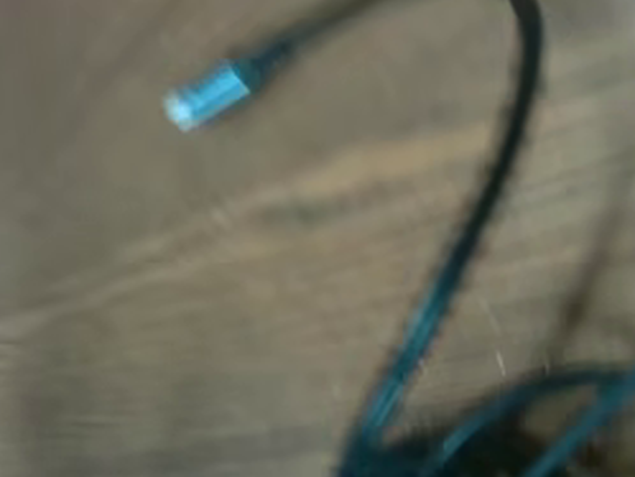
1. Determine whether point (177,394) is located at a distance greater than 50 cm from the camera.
no
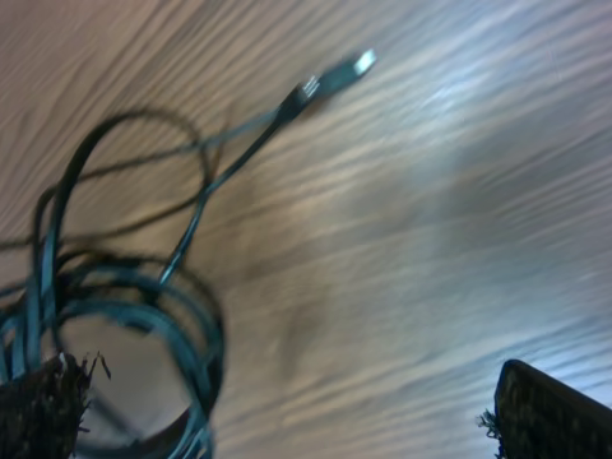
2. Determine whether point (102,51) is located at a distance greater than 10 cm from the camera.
yes
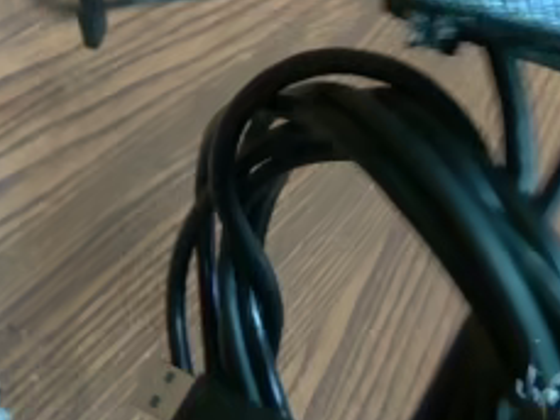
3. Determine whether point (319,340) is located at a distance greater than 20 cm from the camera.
yes
